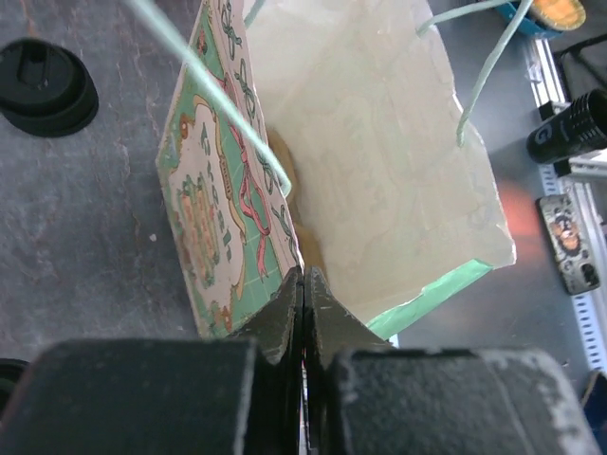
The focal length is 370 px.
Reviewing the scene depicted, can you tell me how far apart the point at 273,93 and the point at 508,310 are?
457 millimetres

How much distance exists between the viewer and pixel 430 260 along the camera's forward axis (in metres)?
0.248

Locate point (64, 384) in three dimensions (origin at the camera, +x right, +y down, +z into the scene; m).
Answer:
(-0.021, 0.013, 0.032)

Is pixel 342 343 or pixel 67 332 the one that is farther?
pixel 67 332

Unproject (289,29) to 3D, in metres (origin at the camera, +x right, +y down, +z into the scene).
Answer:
(-0.014, -0.146, 0.271)

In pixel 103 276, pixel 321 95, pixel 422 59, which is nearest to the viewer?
pixel 422 59

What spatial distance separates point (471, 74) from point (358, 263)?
0.518m

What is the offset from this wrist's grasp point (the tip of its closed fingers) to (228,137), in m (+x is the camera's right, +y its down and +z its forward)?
(-0.041, -0.067, 0.047)

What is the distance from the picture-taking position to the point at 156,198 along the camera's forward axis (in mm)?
402

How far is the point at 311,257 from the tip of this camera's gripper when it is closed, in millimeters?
211

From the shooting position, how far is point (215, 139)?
0.215 meters

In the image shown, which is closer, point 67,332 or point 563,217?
point 67,332

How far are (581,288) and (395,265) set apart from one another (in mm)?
498

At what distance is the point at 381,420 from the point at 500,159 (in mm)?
683

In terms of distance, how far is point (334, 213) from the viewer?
339mm

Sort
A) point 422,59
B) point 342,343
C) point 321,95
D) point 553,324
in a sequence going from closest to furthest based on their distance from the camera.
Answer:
point 342,343 < point 422,59 < point 321,95 < point 553,324

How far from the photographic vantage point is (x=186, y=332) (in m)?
0.379

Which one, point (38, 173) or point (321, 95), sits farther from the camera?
point (38, 173)

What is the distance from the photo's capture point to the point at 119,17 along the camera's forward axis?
440mm

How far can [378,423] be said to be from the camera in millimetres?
30

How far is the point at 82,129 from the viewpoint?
1.286ft

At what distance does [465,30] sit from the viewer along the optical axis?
680 millimetres

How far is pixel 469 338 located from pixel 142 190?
0.455 m

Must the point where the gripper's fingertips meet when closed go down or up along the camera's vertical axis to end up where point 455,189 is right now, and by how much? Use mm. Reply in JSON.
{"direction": "up", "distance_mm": 43}

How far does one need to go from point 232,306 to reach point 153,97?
30.8 centimetres

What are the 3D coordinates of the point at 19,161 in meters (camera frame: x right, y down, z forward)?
(-0.286, -0.066, 0.363)

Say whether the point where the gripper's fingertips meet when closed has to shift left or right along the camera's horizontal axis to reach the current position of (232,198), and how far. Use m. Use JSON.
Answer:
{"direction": "left", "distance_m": 0.041}
